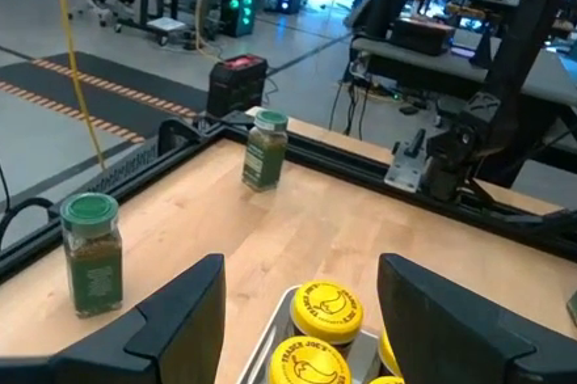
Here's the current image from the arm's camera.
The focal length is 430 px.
Input: Would you mind estimating how wide the green-lidded jar at pixel [89, 209] is?
A: 67 mm
B: 44 mm
Output: B
